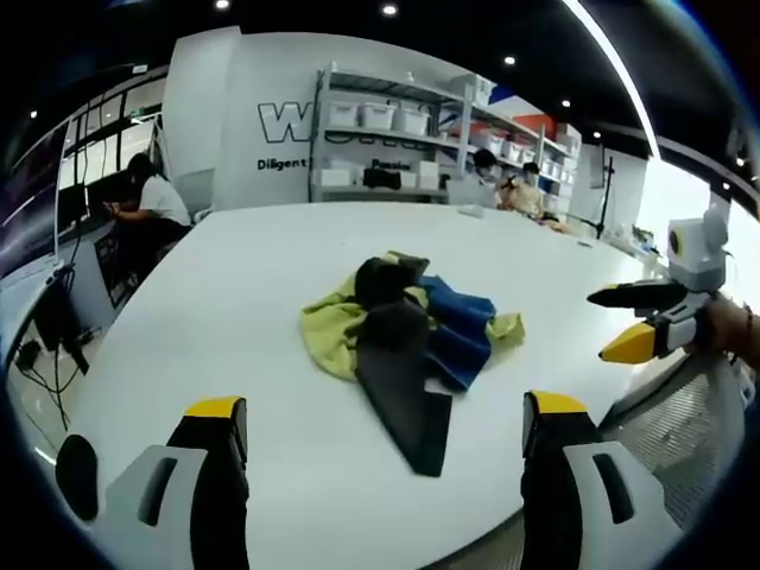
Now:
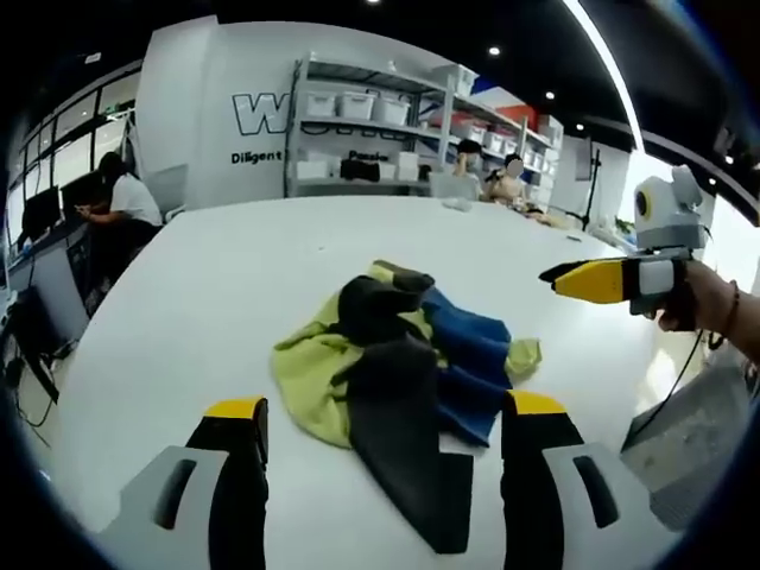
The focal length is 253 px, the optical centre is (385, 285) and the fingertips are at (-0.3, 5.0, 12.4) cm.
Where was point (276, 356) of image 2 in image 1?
[303, 316]
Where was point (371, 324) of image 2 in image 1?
[378, 294]
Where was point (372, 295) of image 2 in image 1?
[378, 268]
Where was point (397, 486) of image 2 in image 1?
[388, 411]
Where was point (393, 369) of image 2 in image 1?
[391, 323]
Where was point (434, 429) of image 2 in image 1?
[422, 373]
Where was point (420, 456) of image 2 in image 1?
[410, 394]
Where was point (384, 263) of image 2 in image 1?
[395, 252]
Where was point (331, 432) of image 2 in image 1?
[342, 369]
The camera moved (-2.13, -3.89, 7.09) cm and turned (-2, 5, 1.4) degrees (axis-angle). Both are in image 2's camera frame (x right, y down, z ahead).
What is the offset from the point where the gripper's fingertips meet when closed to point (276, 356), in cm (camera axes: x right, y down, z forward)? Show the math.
Match in image 1: (303, 316)
Lens distortion: too large to triangulate
Depth by eye ~ 23.5 cm
Right of the camera ~ -11.3 cm
Down from the camera ~ 7.4 cm
Offset = (right, down, depth) - fingertips = (-11.3, 7.4, 23.5) - (-0.3, 5.0, 12.4) = (-11.0, 2.4, 11.1) cm
Between the fingers? no
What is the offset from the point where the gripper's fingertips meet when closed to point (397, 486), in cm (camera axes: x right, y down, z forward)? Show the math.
Match in image 1: (388, 411)
Lens distortion: too large to triangulate
Depth by eye ~ 13.6 cm
Right of the camera ~ 0.8 cm
Down from the camera ~ 14.2 cm
Offset = (right, down, depth) - fingertips = (0.8, 14.2, 13.6) - (-0.3, 5.0, 12.4) = (1.1, 9.2, 1.2) cm
Between the fingers? no
